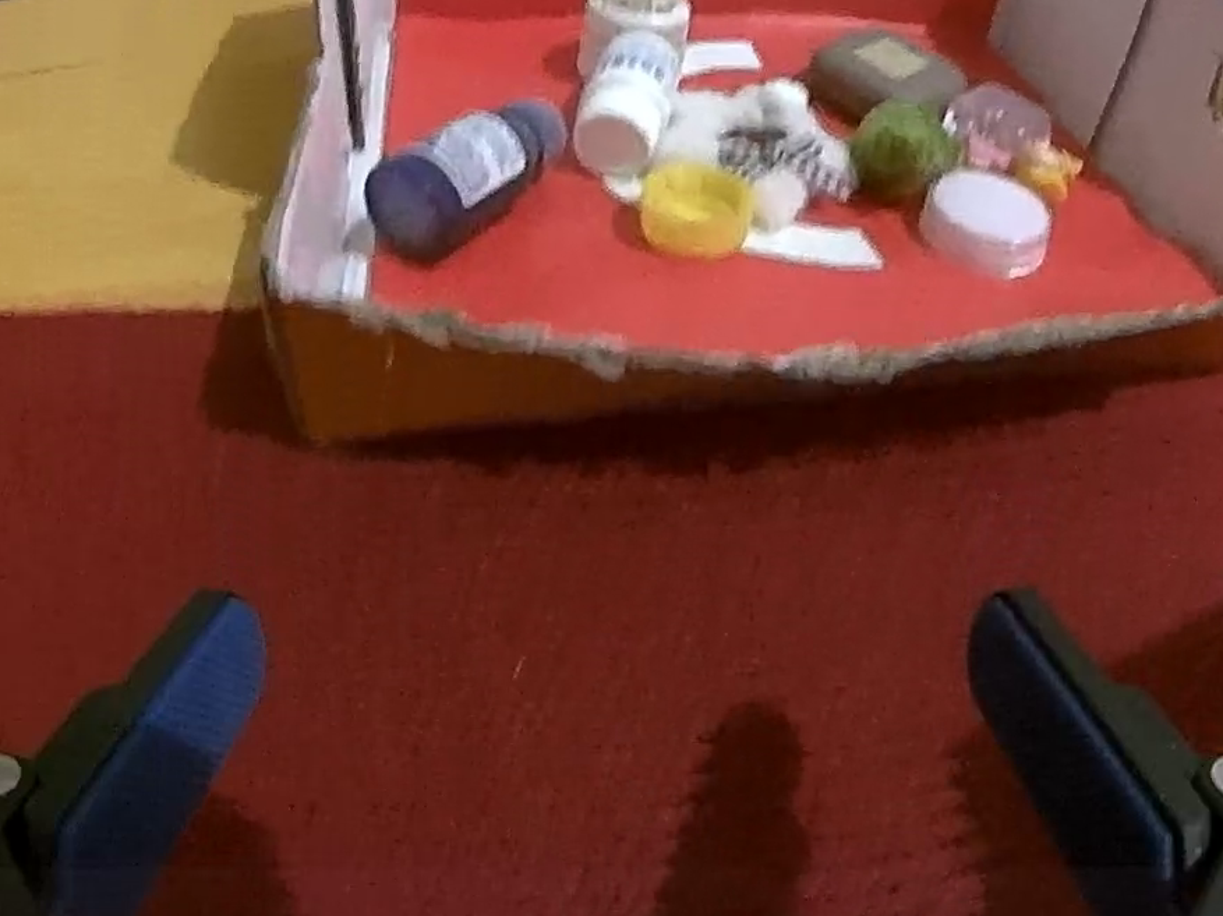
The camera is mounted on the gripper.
1. If the cap near (x=693, y=208) slid steadily rightward across the picture while the lid stayed put, would their side-to-side gap shrink at first?
Yes
2. If a hook dragged the ball horizontally until it lined up with the picture's centre, would it move left or right?
Left
3. Between saying the lid is on the photo's right and saying it is on the photo's left, which is accurate, the first or the second?
The first
